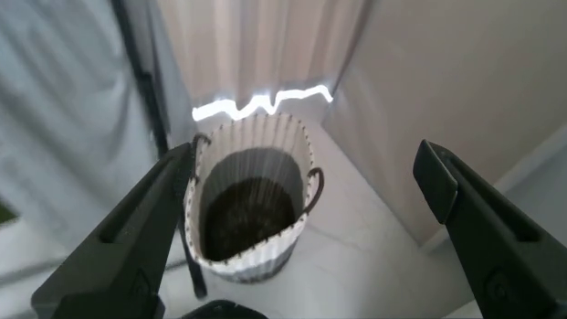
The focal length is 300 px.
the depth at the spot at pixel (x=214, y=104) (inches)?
62.9 in
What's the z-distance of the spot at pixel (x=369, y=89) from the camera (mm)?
1322 mm
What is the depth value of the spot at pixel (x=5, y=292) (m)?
0.920 m
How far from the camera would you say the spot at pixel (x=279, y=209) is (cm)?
117.4 cm
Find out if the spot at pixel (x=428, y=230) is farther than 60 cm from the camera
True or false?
true
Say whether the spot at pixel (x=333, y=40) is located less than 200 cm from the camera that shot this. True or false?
true
